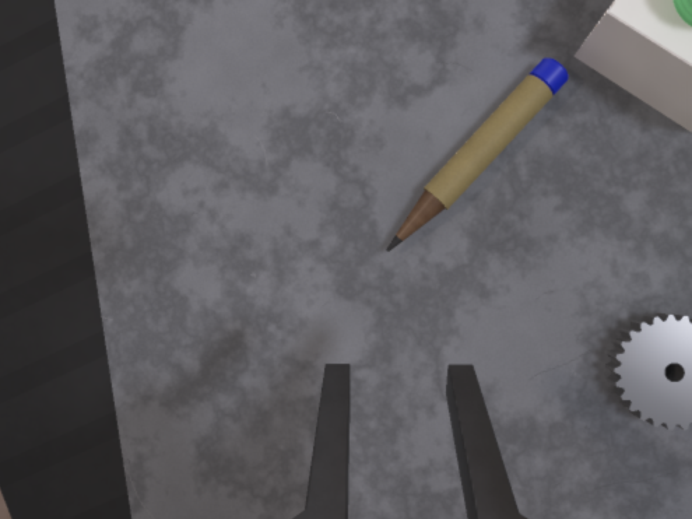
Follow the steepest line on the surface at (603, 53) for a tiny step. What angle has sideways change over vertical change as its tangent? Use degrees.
0

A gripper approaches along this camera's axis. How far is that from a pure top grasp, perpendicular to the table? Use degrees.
6

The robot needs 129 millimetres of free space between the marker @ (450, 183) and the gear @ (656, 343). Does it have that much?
no

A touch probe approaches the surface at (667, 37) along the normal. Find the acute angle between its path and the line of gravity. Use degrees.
0

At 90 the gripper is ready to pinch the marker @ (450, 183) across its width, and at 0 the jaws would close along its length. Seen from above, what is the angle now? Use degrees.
47

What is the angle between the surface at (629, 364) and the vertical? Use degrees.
90

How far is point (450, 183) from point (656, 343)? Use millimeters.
93

